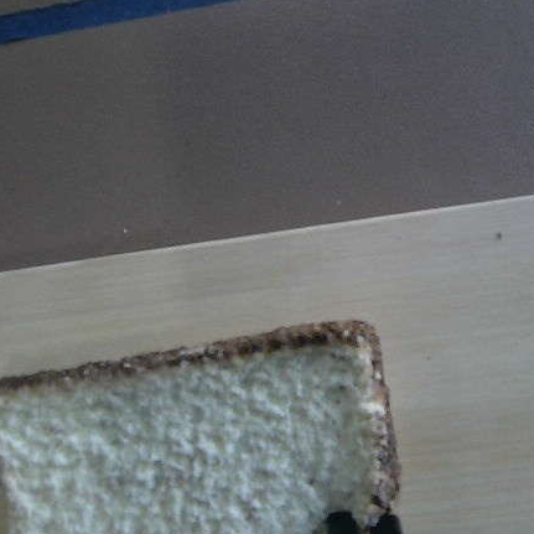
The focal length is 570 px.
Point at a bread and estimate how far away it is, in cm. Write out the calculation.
Position in the image: (247, 436)
Edge pixels: (3, 485), (389, 416)
Size in the image = sqrt((389 - 3)^2 + (485 - 416)^2) = 392 px
Physical size ≈ 10.5 cm
Depth = focal length * physical size / size in the image = 570 * 10.5 / 392 = 15.3 cm
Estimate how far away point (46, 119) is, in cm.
19.0
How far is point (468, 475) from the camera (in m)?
0.16
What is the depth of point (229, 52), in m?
0.19
